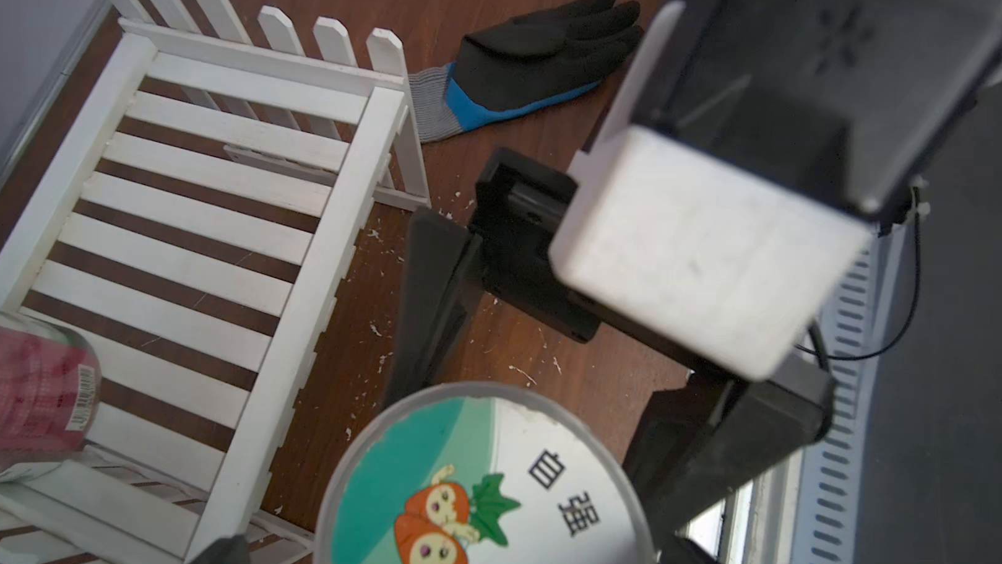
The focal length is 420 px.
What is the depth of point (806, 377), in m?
0.108
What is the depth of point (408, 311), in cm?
13.4
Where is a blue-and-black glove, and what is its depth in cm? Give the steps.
Location: (527, 64)
Opposite edges: (511, 19), (541, 107)
Span in the image = sqrt((541 - 511)^2 + (107 - 19)^2) = 93 px
Actual span: about 9.5 cm
Depth = focal length * actual span / span in the image = 420 * 9.5 / 93 = 42.9 cm
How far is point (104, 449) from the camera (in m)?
0.233
